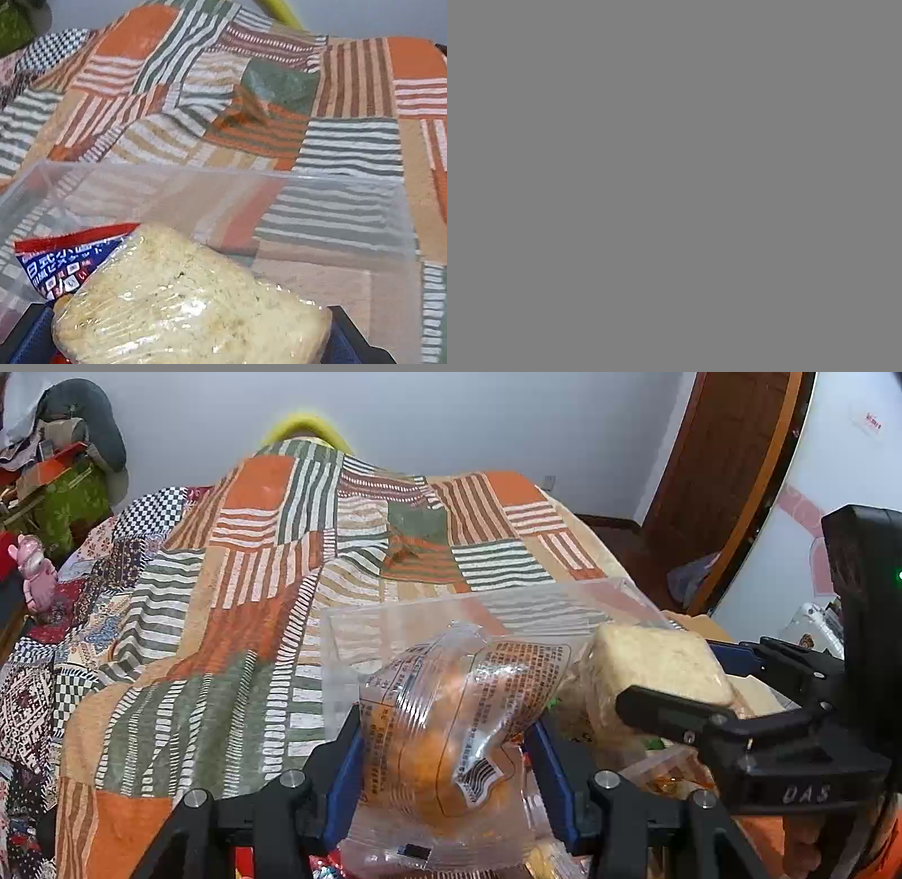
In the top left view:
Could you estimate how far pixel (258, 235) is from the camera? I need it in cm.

Approx. 26.9 centimetres

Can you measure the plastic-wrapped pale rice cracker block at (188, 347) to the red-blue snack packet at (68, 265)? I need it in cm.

Approx. 13.0 centimetres

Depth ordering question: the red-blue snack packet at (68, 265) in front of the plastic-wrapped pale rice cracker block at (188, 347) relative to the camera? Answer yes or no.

No

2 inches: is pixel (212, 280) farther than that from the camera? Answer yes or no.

Yes

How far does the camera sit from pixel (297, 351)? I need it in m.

Approx. 0.091 metres

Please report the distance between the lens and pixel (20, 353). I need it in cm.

Approx. 7.6 centimetres

